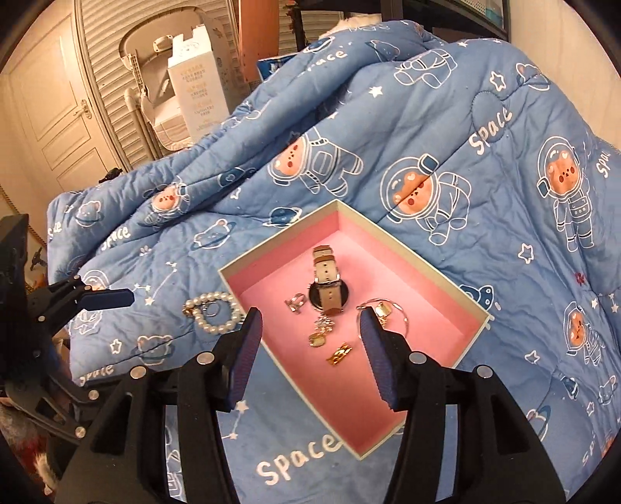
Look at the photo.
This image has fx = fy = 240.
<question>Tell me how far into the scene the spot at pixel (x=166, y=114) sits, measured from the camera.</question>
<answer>Around 88.5 centimeters</answer>
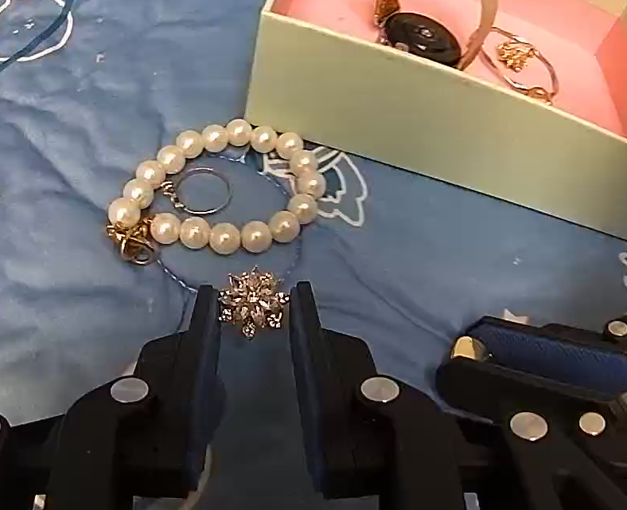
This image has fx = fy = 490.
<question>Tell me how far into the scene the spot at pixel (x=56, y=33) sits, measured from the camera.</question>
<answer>Around 16.6 centimeters</answer>
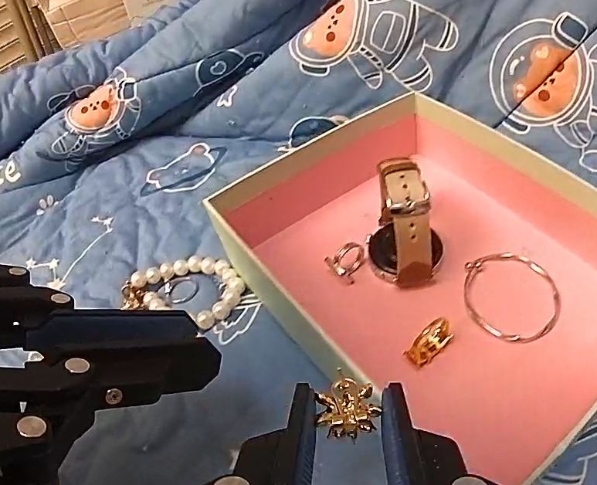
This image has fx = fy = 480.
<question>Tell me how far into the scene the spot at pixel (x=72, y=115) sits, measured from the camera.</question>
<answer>Around 35.3 centimeters</answer>
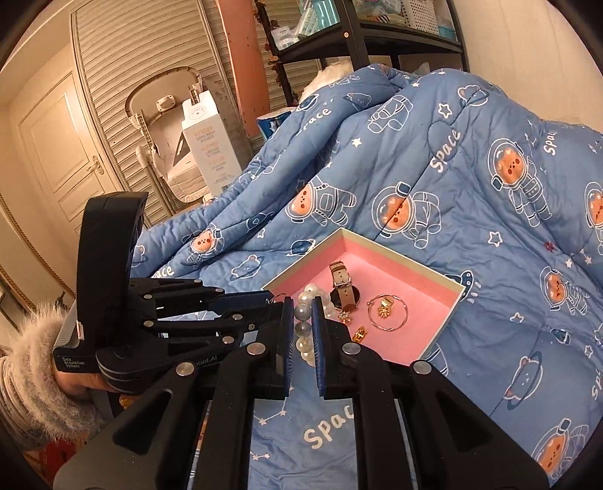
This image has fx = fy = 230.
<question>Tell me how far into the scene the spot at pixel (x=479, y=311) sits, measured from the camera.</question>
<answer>Around 21.8 centimeters</answer>
